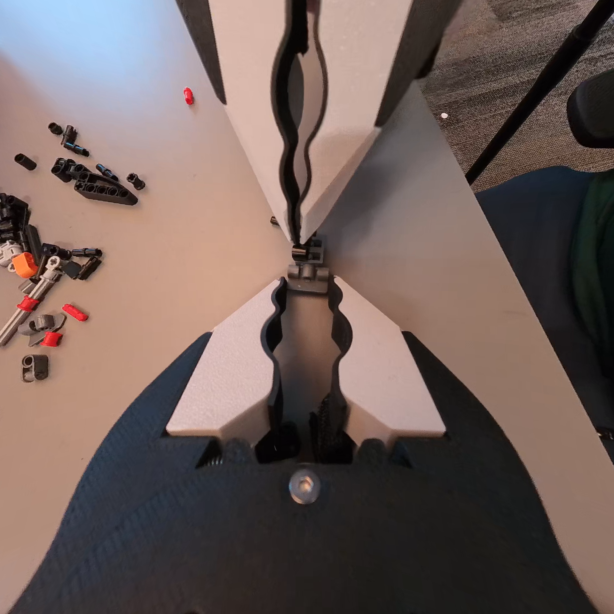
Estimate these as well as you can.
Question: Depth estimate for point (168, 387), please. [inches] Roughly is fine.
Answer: Close to 3 in.

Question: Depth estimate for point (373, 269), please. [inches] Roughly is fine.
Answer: Close to 6 in.

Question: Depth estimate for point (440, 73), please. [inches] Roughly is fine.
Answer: Close to 44 in.

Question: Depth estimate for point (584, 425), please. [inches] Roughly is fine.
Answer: Close to 5 in.

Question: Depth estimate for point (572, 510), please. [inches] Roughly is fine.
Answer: Close to 5 in.

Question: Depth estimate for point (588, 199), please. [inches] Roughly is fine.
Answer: Close to 9 in.

